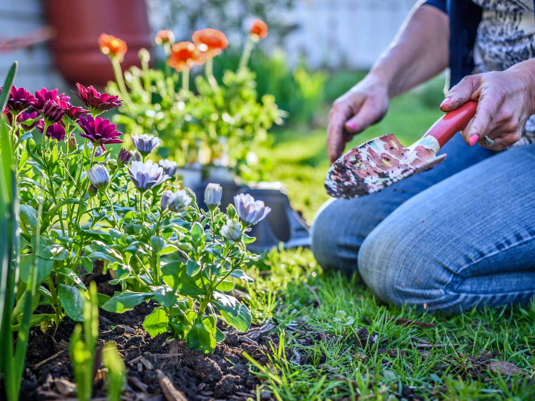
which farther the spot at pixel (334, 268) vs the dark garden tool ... the spot at pixel (334, 268)
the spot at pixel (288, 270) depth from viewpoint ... 132cm
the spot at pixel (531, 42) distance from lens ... 119cm
